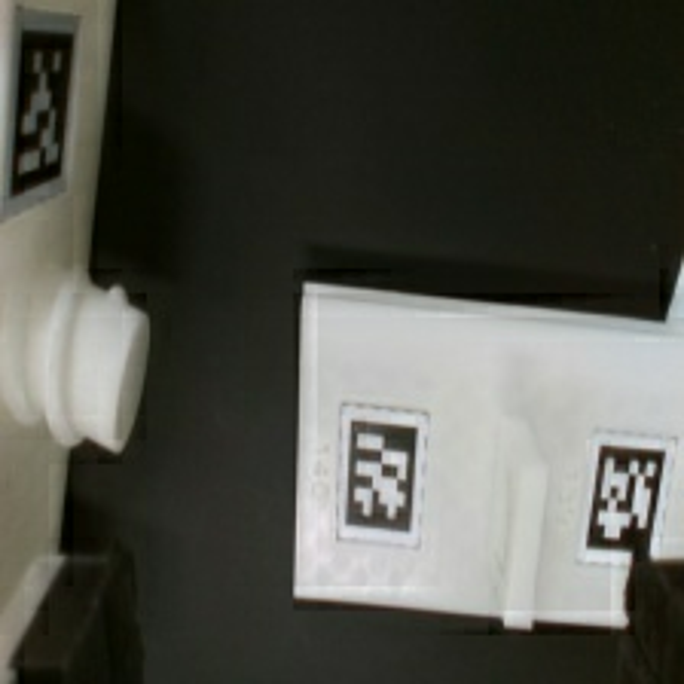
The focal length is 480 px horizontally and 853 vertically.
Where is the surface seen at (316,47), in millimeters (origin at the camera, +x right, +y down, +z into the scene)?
(-9, -45, 135)

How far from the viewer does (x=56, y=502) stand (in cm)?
15.1

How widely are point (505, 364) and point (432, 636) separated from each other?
6.4cm

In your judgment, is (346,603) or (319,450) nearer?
(319,450)

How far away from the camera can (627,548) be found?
0.489ft

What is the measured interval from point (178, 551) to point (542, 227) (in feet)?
0.424

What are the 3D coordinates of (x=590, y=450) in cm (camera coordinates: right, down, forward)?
(7.2, 1.9, 14.3)

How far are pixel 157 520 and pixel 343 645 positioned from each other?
0.067 meters

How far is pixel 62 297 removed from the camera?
10.9 cm

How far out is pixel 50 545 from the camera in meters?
0.152

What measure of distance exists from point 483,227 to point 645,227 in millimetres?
49

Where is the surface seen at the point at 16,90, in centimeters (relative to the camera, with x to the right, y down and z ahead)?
(-6.6, -2.8, 9.6)

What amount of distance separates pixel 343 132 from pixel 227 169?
34 mm

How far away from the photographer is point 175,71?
0.442ft

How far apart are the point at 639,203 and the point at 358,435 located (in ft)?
0.302

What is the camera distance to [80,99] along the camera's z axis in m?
0.122

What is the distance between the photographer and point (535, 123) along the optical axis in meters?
0.140

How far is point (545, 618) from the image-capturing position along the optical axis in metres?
0.152

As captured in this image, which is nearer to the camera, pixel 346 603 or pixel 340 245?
pixel 340 245

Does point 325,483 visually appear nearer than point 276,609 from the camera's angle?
Yes

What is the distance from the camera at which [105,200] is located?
140mm
